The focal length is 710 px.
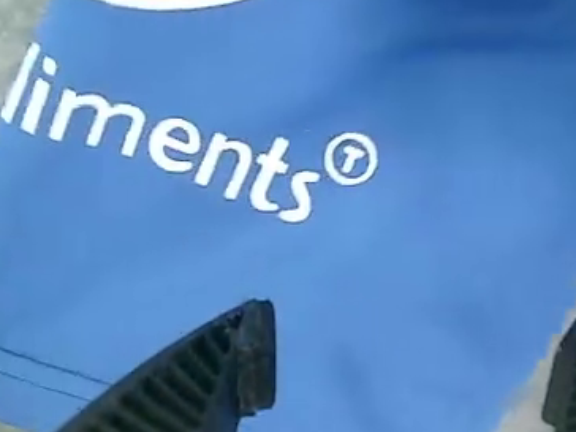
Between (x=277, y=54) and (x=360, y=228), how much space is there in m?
0.051

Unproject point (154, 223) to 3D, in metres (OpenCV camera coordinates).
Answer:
(-0.037, 0.002, 0.197)

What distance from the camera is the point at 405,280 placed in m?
0.195

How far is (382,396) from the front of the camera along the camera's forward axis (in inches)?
8.12

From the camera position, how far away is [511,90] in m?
0.176

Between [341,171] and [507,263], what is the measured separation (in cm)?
5.1

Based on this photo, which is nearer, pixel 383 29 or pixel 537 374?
pixel 383 29

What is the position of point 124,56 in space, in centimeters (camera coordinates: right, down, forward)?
(-4.2, -4.1, 18.5)

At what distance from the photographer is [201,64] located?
0.183 meters

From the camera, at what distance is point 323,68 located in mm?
180

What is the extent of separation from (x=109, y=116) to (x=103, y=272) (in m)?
0.045

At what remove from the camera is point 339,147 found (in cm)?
18.5

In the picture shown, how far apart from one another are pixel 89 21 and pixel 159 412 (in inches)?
4.60

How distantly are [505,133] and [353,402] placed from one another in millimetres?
89

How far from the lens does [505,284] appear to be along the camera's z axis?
191 millimetres

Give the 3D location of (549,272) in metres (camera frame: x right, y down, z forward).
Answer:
(0.071, 0.015, 0.189)

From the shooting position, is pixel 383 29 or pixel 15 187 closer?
pixel 383 29

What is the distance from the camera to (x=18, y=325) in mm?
212

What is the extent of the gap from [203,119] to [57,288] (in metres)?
0.066

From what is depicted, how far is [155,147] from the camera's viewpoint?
0.191m
